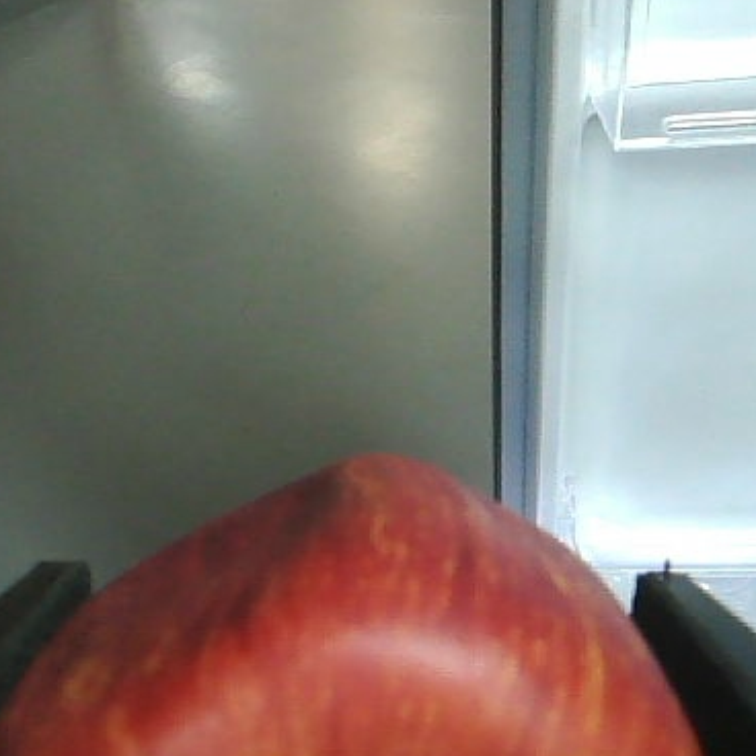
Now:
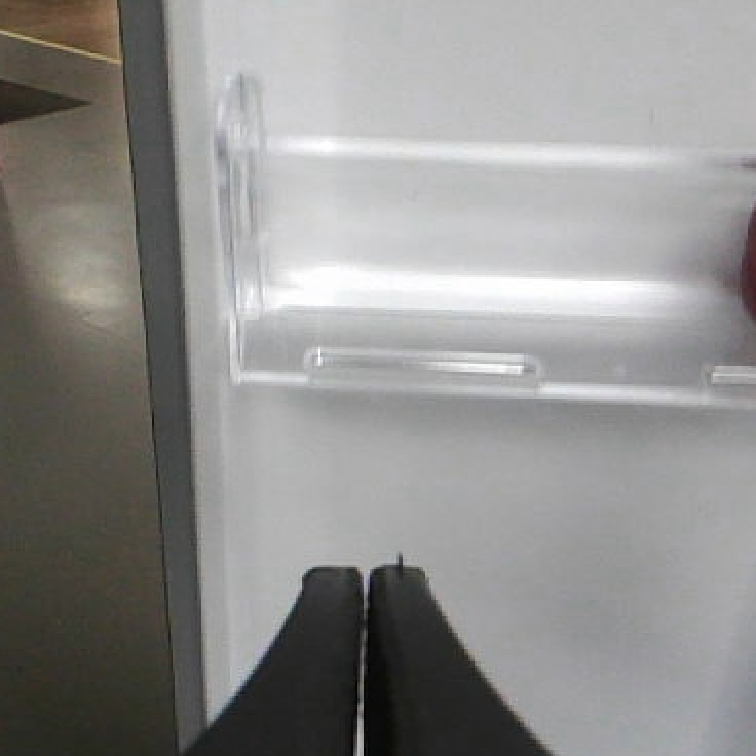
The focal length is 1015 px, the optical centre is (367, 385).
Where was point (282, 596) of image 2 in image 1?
[596, 320]
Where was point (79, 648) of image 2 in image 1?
[287, 413]
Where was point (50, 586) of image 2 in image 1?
[251, 363]
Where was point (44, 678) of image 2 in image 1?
[263, 440]
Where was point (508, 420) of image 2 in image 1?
out of view
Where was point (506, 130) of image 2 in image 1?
out of view
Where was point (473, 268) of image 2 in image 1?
out of view
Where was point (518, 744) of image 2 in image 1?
on the gripper
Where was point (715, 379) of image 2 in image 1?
out of view
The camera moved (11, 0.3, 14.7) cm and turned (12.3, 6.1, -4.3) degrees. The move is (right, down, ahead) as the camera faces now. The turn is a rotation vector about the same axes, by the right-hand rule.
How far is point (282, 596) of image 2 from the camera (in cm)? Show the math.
In image 1: (596, 320)
Lens distortion: small
With the camera's turn undone = (596, 320) rotated by (-12.3, -6.1, 4.3) degrees = (482, 552)
Disparity in x = 482 - 282 = 200 px
Pixels from centre = 482 - 367 = 115 px
Depth = (focal length · move right - pixels from centre · move ahead) / disparity = (1015 · 11 - 115 · 14.7) / 200 = (11165 - 1690.5) / 200 = 9474.5 / 200 = 47.4 cm
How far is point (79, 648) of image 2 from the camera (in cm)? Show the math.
In image 1: (287, 413)
Lens distortion: small
With the camera's turn undone = (287, 413) rotated by (-12.3, -6.1, 4.3) degrees = (162, 627)
Disparity in x = 162 - 79 = 83 px
Pixels from centre = 162 - 367 = -205 px
Depth = (focal length · move right - pixels from centre · move ahead) / disparity = (1015 · 11 - (-205) · 14.7) / 83 = (11165 - (-3013.5)) / 83 = 14178.5 / 83 = 170.8 cm
